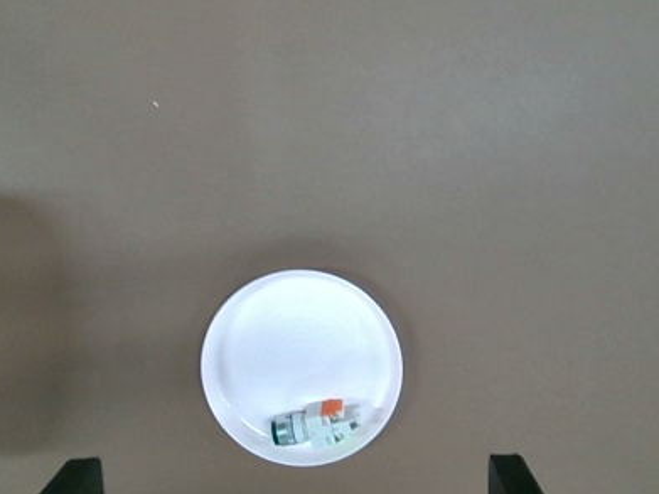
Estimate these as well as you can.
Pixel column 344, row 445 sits 599 mm from the camera.
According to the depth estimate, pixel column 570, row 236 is 588 mm from the camera.
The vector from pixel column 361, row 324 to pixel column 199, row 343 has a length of 154 mm.
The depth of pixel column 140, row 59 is 589 mm.
